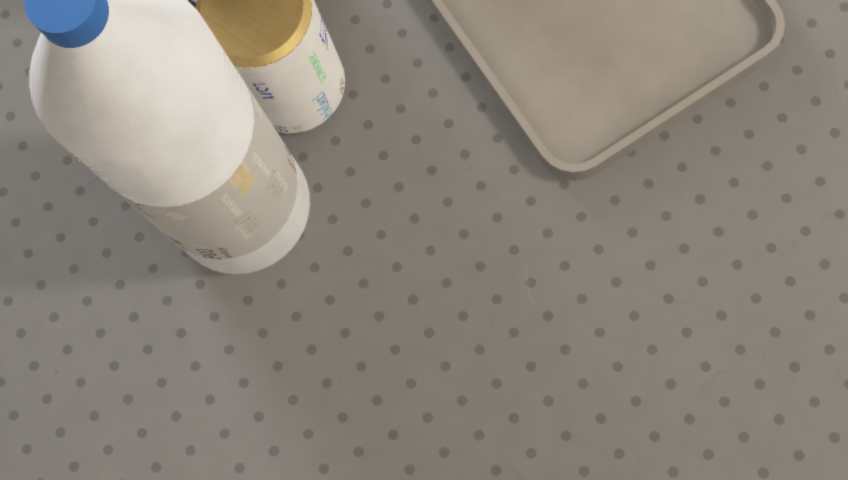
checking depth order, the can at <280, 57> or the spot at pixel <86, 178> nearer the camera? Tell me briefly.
Going with the can at <280, 57>.
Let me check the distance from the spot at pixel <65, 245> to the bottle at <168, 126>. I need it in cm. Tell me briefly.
I'd say 27.6 cm.
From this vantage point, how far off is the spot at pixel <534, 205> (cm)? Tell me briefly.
Its depth is about 83.2 cm.
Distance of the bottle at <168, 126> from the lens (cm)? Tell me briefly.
Around 61.1 cm.
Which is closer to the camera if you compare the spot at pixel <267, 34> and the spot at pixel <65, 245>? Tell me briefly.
I'd say the spot at pixel <267, 34>.
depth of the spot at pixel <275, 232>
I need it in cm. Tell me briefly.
Estimated at 79.9 cm.
